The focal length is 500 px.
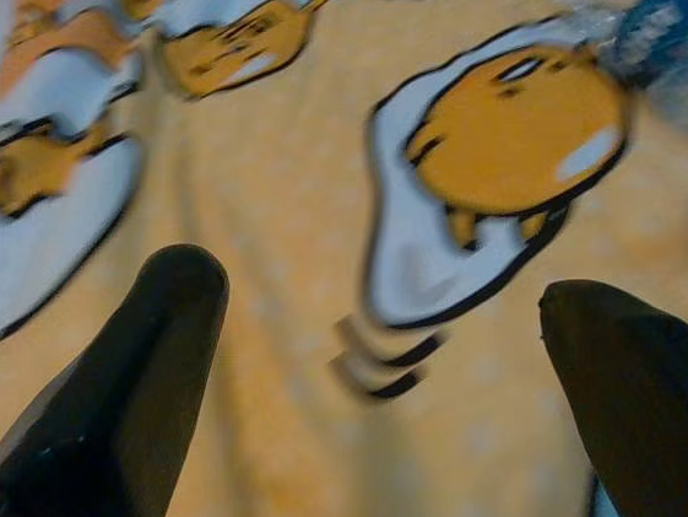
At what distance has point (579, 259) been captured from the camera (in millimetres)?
222

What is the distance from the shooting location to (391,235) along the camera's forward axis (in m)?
0.241

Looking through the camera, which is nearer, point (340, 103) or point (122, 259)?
point (122, 259)

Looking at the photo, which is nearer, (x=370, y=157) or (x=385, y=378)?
(x=385, y=378)

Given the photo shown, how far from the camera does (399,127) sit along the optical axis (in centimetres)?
29.0

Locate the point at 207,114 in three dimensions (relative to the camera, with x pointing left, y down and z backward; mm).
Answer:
(89, -94, -322)

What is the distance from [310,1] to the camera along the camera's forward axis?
0.411m

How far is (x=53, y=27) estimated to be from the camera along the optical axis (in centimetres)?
42.5

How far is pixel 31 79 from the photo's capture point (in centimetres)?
34.2

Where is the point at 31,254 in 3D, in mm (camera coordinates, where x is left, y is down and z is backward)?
(154, -2, -243)

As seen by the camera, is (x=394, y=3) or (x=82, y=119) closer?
(x=82, y=119)

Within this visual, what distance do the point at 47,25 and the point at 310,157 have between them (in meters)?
0.328

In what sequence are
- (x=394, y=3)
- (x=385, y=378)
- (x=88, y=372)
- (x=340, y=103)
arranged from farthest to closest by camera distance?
(x=394, y=3) → (x=340, y=103) → (x=385, y=378) → (x=88, y=372)

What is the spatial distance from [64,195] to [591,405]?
267 millimetres

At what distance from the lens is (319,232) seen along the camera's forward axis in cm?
24.7

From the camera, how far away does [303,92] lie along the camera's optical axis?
1.068ft

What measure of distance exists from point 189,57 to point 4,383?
261mm

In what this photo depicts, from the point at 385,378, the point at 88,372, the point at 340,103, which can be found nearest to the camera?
the point at 88,372

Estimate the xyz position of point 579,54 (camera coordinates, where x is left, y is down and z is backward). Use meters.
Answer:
(-0.146, -0.127, -0.306)

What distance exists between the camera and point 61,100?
32.8 cm

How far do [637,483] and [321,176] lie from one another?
0.220m
